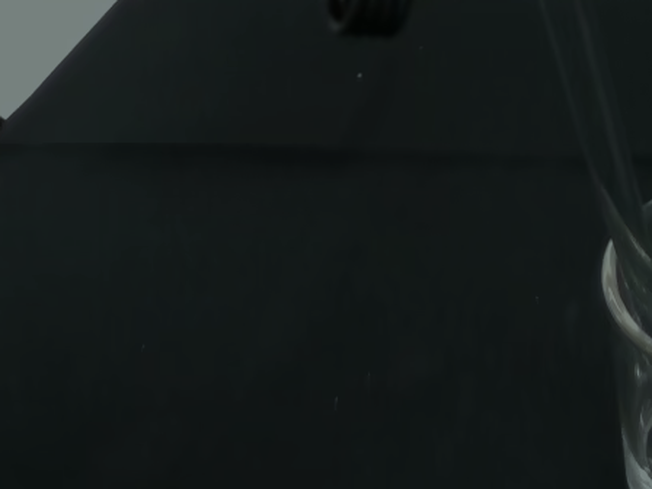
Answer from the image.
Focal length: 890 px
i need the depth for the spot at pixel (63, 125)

54 centimeters.

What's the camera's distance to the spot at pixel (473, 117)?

44 centimeters.

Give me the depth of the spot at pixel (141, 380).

37 centimeters.

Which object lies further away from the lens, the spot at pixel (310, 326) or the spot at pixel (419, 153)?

The spot at pixel (419, 153).

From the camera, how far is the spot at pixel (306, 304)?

38 centimeters.

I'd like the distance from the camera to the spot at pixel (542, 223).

38 centimeters.

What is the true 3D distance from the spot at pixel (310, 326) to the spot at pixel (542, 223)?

11 centimeters.

